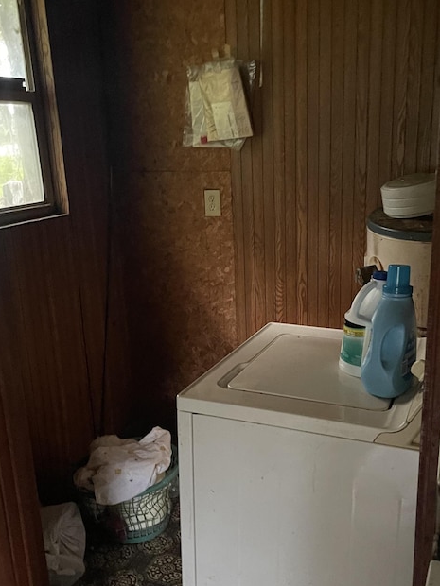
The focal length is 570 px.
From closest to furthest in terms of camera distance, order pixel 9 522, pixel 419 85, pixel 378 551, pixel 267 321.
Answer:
pixel 378 551
pixel 9 522
pixel 419 85
pixel 267 321

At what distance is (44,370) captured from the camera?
7.12ft

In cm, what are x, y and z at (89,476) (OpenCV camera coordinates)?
(-47, 67, 209)

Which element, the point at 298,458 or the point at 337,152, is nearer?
the point at 298,458

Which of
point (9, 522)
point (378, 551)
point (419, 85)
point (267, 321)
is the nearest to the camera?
point (378, 551)

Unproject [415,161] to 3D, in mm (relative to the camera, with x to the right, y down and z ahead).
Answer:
(672, -452, 1949)

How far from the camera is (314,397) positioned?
125 centimetres

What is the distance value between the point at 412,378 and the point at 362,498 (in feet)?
0.97

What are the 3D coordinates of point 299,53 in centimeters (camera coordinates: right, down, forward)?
(28, -84, 204)

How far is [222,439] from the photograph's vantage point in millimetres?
1247

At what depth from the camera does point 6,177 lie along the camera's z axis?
6.80ft

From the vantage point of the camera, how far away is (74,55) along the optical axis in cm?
224

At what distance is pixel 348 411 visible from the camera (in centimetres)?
117

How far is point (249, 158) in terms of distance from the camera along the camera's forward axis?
7.27 ft

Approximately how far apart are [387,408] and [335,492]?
21 centimetres

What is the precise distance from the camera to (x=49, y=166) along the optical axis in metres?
2.23

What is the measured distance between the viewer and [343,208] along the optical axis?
2094 millimetres

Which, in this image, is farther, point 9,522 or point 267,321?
point 267,321

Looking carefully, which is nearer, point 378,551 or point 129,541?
point 378,551

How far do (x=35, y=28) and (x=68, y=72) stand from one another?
178mm

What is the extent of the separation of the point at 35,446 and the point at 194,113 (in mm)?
1388

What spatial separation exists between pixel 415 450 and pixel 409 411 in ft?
0.46

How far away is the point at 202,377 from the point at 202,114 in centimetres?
122
